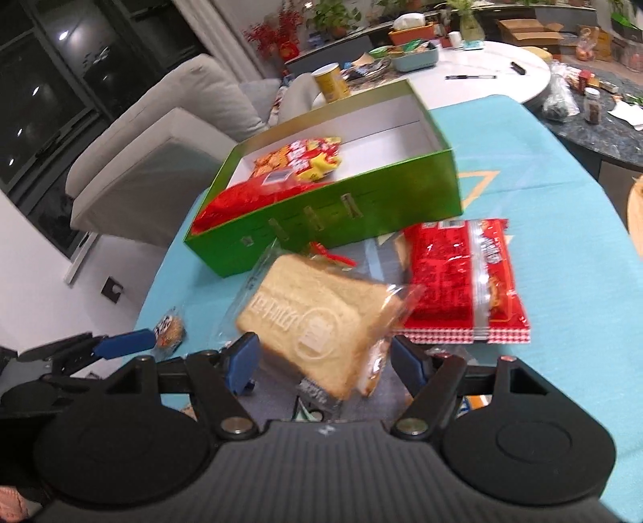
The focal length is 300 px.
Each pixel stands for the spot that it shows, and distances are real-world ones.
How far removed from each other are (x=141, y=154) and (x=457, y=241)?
53.7cm

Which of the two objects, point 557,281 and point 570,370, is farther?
point 557,281

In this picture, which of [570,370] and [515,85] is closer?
[570,370]

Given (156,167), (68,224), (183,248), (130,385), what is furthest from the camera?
(68,224)

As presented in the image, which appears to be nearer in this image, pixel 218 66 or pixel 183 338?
pixel 183 338

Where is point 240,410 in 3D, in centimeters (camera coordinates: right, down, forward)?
(-1.9, 3.3, 6.1)

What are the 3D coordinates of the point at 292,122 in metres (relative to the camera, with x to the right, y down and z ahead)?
(-0.045, -0.206, 0.389)

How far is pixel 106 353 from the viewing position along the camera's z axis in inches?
7.59

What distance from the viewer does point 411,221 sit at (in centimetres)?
25.8

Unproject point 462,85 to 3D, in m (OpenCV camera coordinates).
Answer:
(0.346, -0.454, 0.588)

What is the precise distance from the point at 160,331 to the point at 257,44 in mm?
2467

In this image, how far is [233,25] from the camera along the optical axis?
5.530 ft

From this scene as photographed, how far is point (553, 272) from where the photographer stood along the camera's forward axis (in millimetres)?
176

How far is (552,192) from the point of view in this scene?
21.1 centimetres

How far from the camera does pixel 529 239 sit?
0.658 ft

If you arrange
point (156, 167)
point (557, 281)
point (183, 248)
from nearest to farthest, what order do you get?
point (557, 281)
point (183, 248)
point (156, 167)

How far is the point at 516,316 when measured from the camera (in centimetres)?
14.9

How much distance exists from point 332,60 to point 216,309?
224.7 cm

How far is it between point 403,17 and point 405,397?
4.150ft

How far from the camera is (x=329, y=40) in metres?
1.794

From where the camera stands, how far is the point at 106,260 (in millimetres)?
988

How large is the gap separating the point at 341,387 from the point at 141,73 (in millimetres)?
2087

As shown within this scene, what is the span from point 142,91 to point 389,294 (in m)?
1.956
